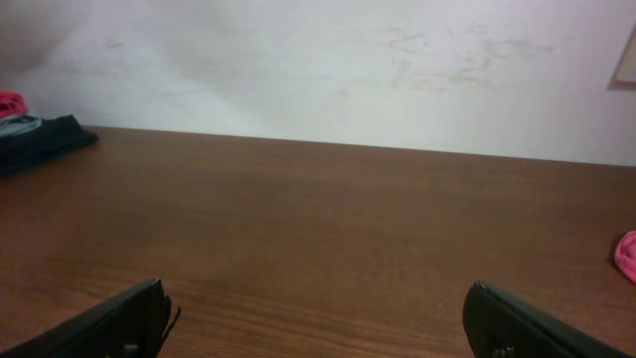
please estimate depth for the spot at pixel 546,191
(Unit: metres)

About 0.474 metres from the camera.

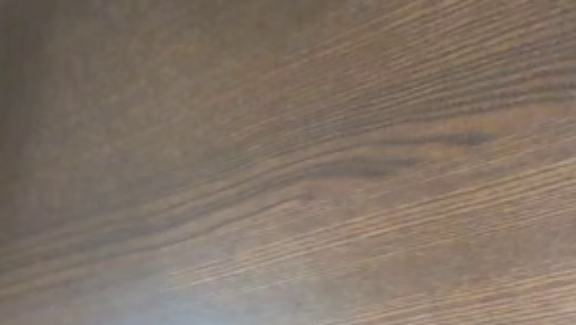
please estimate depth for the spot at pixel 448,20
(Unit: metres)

About 0.285 metres from the camera.

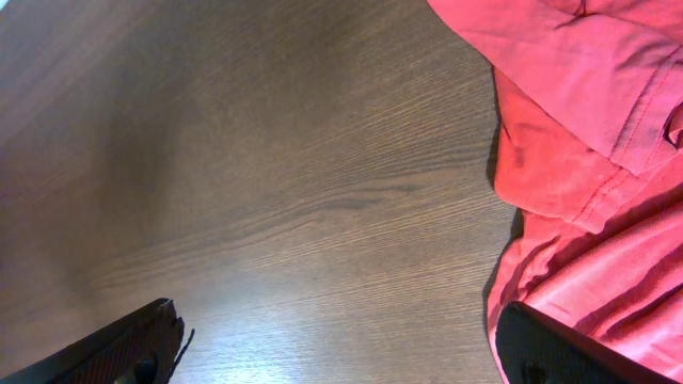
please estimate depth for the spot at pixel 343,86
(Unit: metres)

About 0.306 metres from the camera.

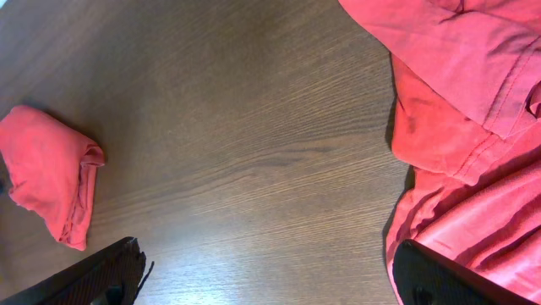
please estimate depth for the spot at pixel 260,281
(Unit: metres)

About 0.362 metres from the camera.

